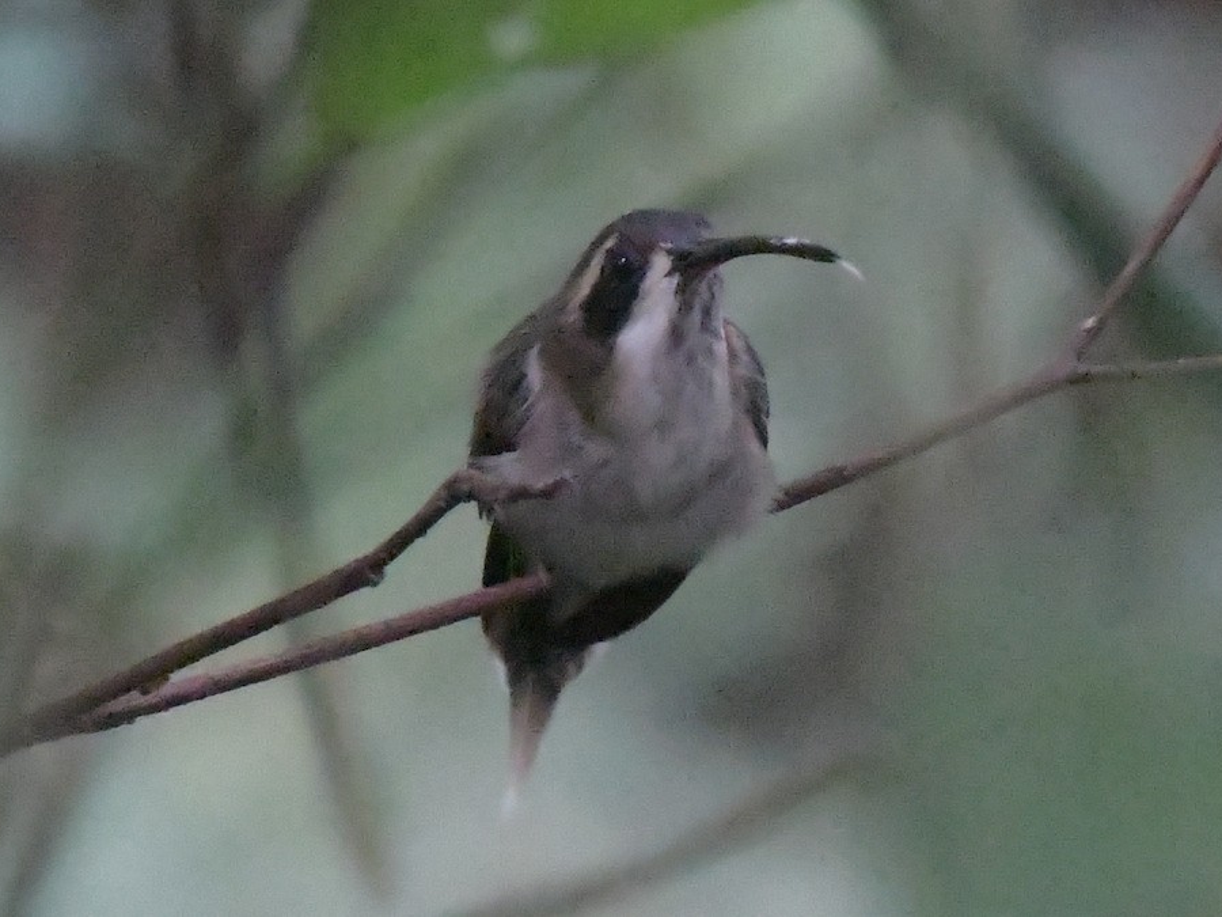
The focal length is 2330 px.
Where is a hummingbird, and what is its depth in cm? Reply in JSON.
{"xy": [618, 446], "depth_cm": 32.9}
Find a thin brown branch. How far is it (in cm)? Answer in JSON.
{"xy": [520, 590], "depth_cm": 29.3}
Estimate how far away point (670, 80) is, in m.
0.471
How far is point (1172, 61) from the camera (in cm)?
48.4
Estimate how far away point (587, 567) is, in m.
0.349
